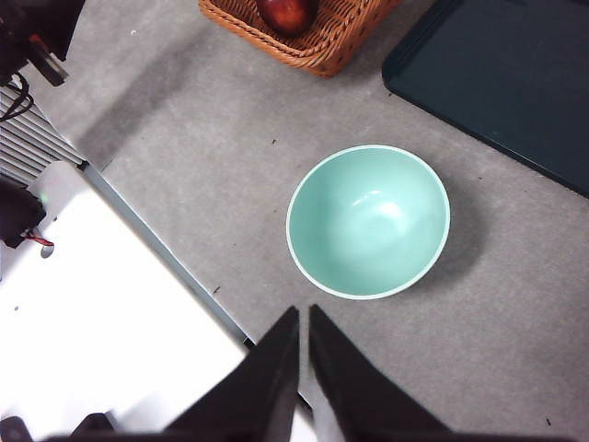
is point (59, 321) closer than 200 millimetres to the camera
No.

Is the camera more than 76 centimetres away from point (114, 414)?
No.

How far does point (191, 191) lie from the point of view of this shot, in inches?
Estimated at 17.1 inches.

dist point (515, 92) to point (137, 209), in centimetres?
Straight line: 38.2 centimetres.

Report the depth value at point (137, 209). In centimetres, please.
It's 44.8 centimetres away.

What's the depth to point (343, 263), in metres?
It's 0.343 metres away.

